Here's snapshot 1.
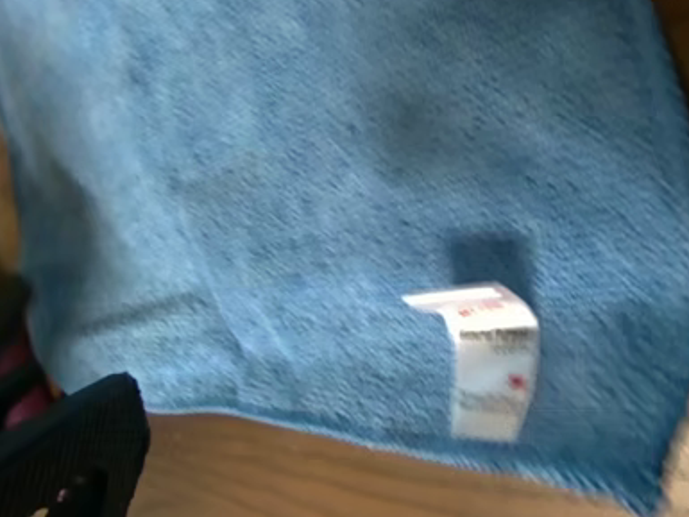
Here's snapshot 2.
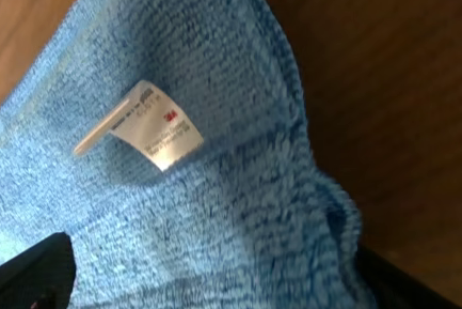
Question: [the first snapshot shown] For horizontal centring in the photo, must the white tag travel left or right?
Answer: Left.

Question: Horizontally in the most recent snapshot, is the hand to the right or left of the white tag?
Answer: Right.

